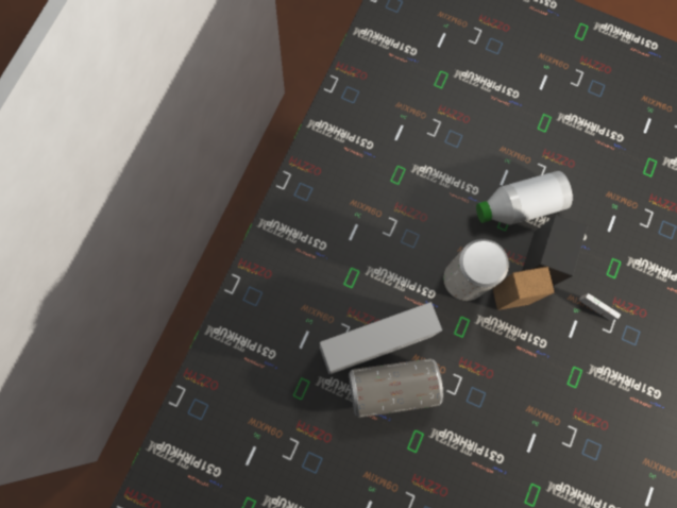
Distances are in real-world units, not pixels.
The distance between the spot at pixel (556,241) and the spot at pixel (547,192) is 9.0 cm.
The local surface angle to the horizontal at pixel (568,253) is 0°.
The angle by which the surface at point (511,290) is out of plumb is 1°.
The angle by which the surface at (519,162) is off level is 0°.
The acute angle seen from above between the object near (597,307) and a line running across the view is 34°.
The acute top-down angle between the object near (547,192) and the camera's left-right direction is 17°.
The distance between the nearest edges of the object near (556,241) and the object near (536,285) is 0.5 cm.
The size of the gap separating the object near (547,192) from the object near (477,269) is 5.2 cm.
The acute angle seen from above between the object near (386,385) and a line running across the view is 8°.
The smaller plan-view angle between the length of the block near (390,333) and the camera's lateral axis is 20°.
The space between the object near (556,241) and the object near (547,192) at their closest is 1.6 cm.
